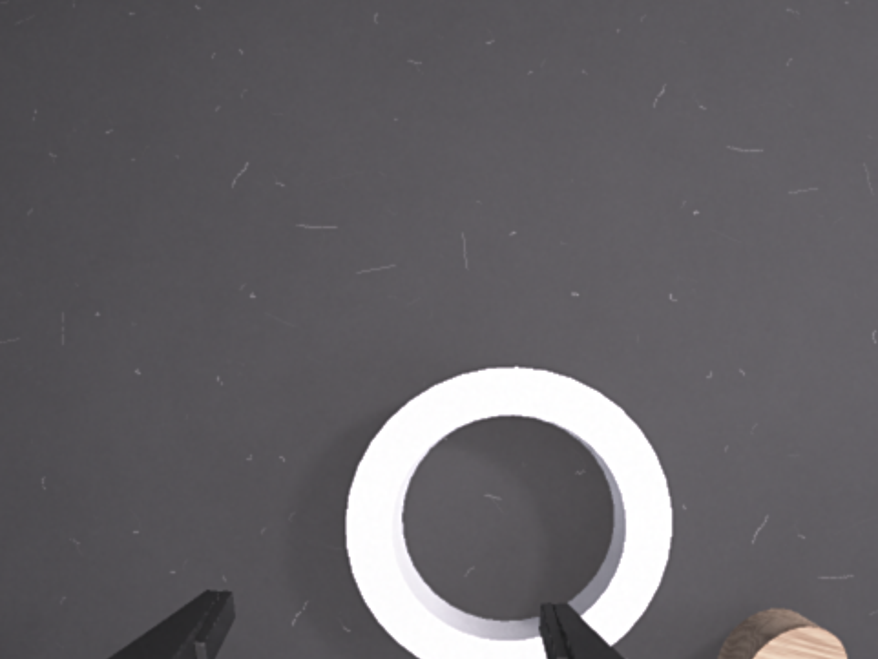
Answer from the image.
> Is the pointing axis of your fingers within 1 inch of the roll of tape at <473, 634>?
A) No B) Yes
A
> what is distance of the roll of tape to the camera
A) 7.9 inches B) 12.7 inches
A
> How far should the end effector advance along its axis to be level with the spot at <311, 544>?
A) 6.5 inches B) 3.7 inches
B
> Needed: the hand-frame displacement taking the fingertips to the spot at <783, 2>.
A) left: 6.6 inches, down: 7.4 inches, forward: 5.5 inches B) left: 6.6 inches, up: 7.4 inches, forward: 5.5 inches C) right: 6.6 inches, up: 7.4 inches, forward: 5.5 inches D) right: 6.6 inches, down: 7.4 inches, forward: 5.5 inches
C
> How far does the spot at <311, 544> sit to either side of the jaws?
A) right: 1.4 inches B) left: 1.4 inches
B
